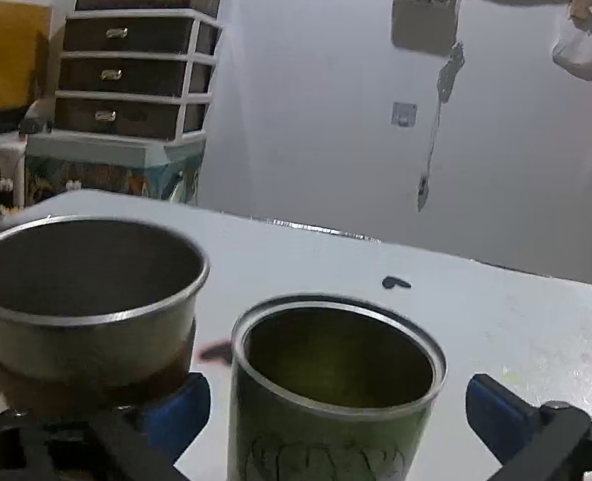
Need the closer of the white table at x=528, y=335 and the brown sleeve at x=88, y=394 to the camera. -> The brown sleeve
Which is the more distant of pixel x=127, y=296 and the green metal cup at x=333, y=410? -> Pixel x=127, y=296
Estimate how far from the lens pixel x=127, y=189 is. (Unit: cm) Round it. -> 89 centimetres
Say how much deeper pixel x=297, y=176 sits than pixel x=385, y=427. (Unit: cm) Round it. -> 101 centimetres
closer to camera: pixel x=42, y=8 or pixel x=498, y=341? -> Pixel x=498, y=341
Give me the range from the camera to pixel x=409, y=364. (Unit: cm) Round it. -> 16 centimetres
